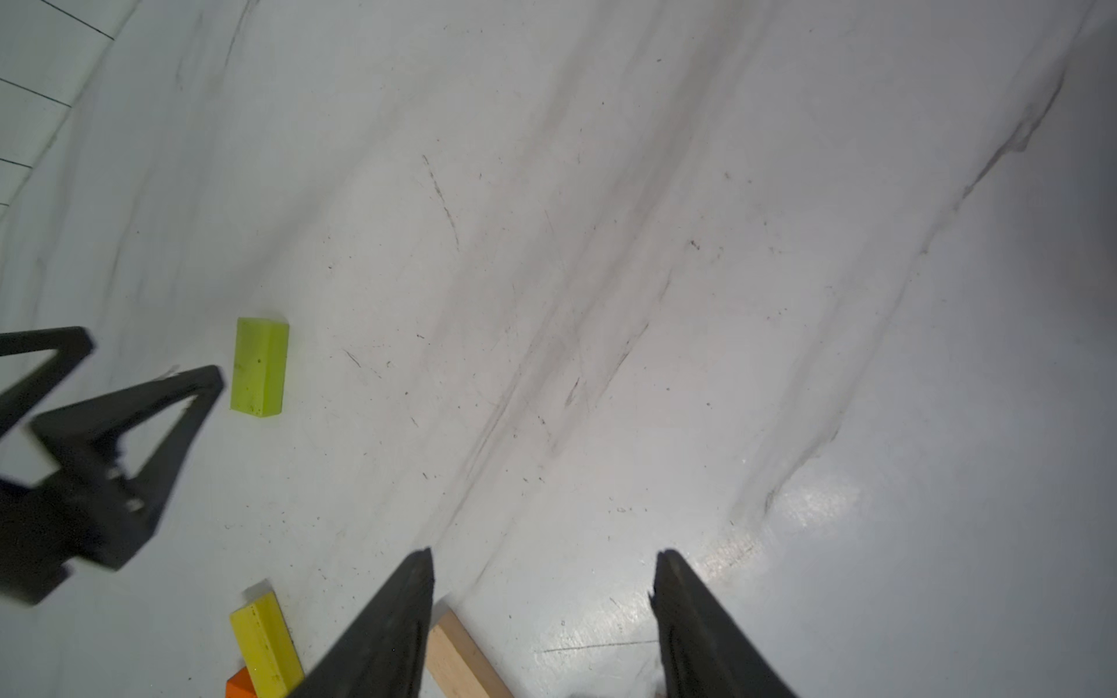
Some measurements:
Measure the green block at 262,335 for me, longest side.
About 5.9cm

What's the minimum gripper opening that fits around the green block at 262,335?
About 3.4cm

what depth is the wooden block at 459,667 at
About 22.2cm

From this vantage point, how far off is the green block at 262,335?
About 25.8cm

